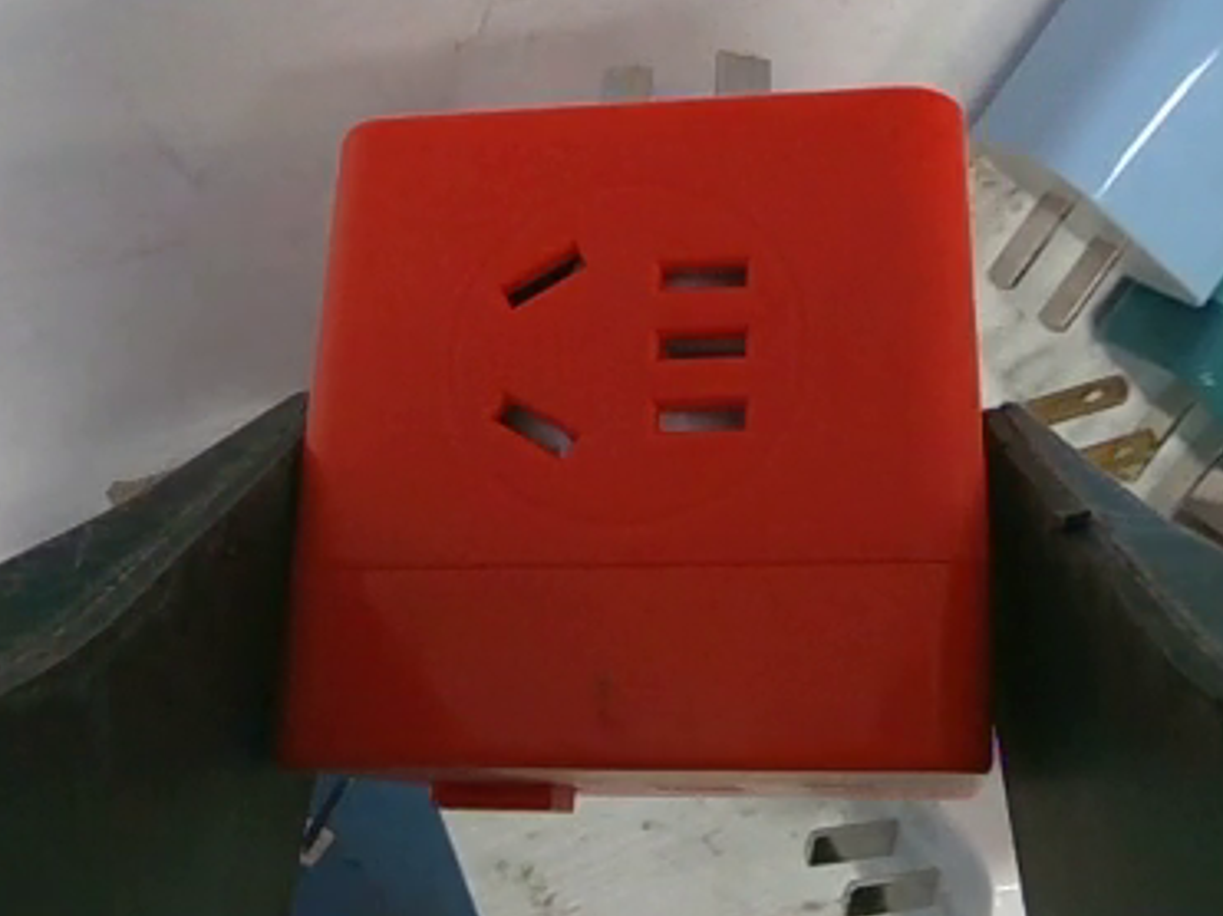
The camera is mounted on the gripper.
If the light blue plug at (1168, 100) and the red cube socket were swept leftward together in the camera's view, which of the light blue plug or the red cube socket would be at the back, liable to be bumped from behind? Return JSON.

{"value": "the light blue plug"}

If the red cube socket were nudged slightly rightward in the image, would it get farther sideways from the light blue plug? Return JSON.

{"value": "no"}

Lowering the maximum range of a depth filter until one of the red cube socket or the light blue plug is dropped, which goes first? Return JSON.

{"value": "the light blue plug"}

